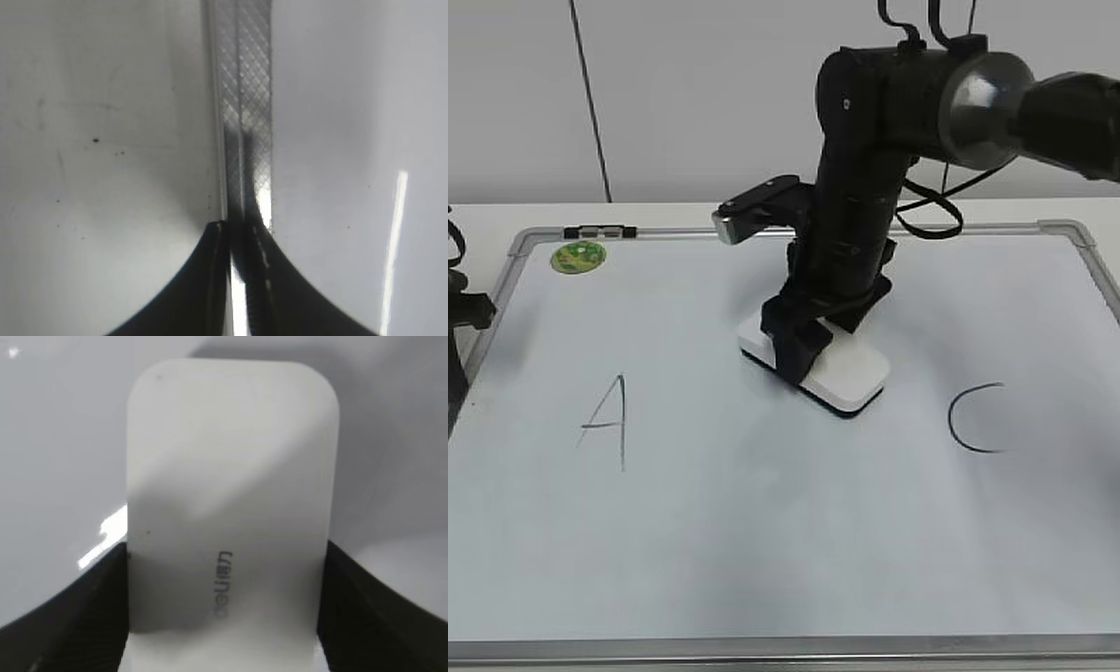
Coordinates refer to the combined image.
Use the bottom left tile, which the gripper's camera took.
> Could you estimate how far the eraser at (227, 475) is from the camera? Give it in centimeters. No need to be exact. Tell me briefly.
The eraser at (227, 475) is at a depth of 10 cm.
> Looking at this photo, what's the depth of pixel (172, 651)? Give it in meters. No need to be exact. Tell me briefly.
The estimated depth of pixel (172, 651) from the camera is 0.11 m.
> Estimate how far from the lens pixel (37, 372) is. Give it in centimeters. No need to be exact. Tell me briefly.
From the lens, pixel (37, 372) is about 15 cm away.
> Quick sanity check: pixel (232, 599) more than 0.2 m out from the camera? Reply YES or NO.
NO
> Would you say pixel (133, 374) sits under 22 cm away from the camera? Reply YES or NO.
YES
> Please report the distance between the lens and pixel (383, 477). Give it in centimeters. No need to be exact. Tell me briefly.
The camera is separated from pixel (383, 477) by 14 cm.
